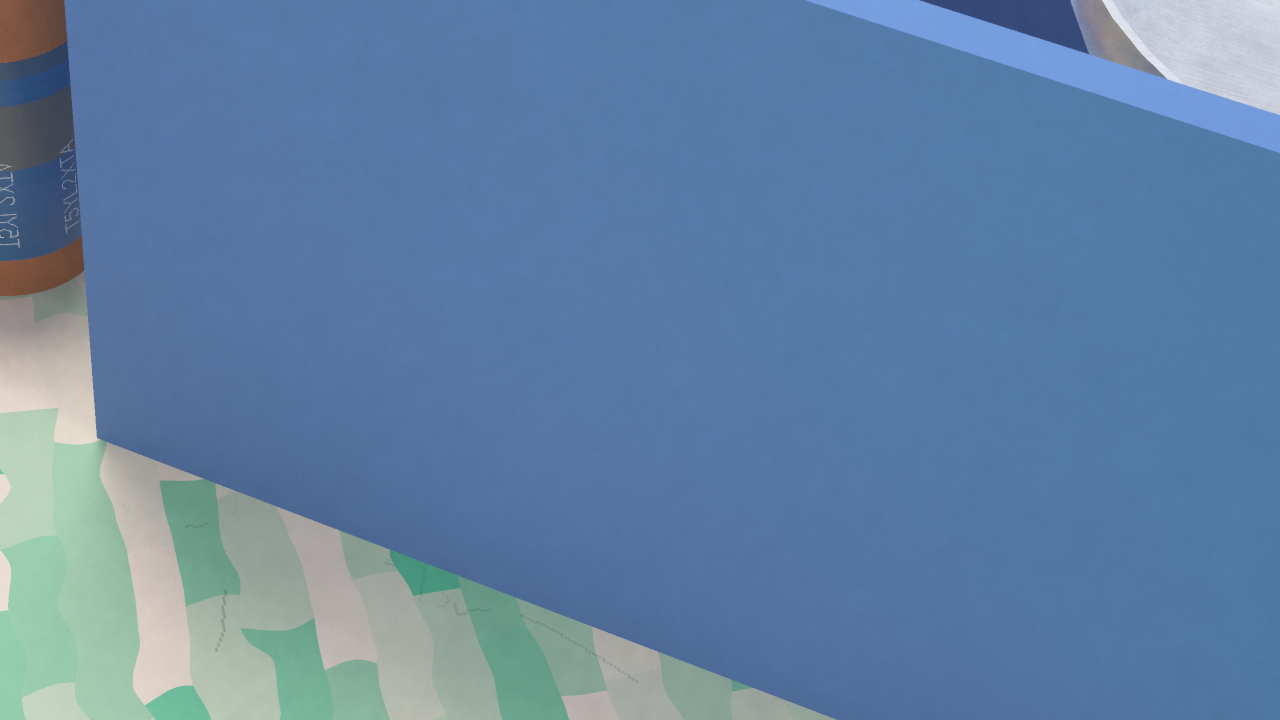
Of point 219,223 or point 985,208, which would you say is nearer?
point 985,208

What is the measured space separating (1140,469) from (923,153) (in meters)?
0.095

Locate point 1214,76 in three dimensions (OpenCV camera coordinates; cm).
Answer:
(16.6, -8.2, 56.0)

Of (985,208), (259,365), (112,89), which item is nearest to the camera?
(985,208)

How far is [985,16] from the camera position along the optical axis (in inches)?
28.15

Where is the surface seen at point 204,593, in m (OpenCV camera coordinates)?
(-0.122, 0.066, 0.544)

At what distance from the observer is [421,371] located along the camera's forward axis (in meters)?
0.512

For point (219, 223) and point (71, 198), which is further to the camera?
point (71, 198)

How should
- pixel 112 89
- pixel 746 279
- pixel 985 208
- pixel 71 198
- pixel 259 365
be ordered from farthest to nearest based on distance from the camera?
pixel 71 198 → pixel 259 365 → pixel 112 89 → pixel 746 279 → pixel 985 208

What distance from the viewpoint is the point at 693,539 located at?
1.696ft

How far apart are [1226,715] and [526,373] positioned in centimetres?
19.8

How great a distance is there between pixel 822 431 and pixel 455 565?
13.5 centimetres

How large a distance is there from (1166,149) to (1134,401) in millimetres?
68

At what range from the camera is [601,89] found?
1.423 feet

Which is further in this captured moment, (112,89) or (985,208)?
(112,89)

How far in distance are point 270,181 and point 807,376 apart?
5.64 inches

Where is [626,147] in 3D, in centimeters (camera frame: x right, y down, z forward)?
(-0.3, -4.8, 44.1)

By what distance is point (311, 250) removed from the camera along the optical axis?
19.59 inches

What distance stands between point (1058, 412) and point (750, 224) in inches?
3.28

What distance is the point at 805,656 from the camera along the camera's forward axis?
531 millimetres

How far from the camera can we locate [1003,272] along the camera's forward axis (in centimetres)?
42.7

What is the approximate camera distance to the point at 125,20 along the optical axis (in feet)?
1.541

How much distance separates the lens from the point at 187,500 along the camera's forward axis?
567 mm
